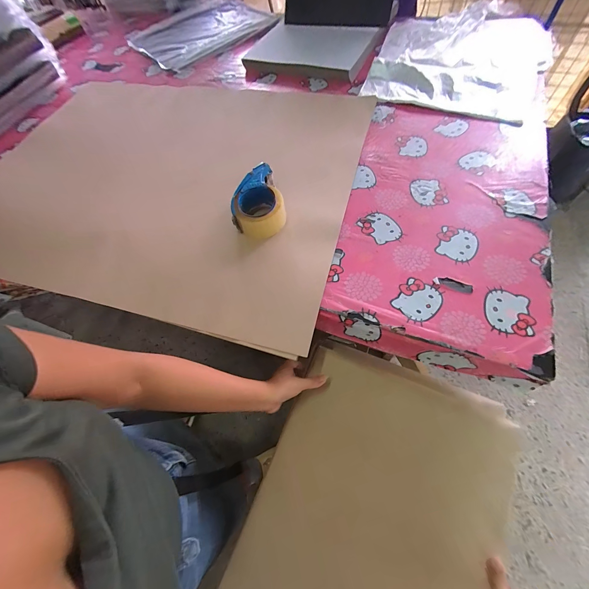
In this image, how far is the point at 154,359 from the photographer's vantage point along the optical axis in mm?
361

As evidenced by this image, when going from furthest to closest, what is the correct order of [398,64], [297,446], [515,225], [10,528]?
[398,64] > [297,446] > [515,225] > [10,528]

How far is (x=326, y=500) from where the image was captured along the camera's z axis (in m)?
0.580

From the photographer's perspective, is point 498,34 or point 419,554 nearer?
point 419,554

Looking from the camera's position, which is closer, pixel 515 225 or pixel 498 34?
pixel 515 225

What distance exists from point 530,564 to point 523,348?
42.87 inches

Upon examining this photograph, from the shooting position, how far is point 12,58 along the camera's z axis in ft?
2.959

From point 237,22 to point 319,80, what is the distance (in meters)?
0.584

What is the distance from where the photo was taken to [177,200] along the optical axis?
1.094m

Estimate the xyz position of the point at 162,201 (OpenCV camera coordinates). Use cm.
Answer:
(-53.8, -38.2, 109.1)

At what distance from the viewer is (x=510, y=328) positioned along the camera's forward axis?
0.431 meters

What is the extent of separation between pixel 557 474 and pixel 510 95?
1.314 metres

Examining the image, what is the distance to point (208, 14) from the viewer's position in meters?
1.135

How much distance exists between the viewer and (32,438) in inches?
6.35

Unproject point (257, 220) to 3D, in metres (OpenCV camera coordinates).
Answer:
(-0.073, -0.147, 0.528)

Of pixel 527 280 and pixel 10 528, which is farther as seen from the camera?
pixel 527 280

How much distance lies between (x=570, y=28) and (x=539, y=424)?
1.812 m

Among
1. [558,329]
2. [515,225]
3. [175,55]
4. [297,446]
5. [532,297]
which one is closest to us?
[532,297]

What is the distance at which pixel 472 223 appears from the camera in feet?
1.745

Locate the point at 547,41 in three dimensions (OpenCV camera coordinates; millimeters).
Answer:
(736, -736, 776)

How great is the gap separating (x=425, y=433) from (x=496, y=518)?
0.166 m

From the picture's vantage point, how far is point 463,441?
1.772 ft

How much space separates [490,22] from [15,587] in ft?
4.720
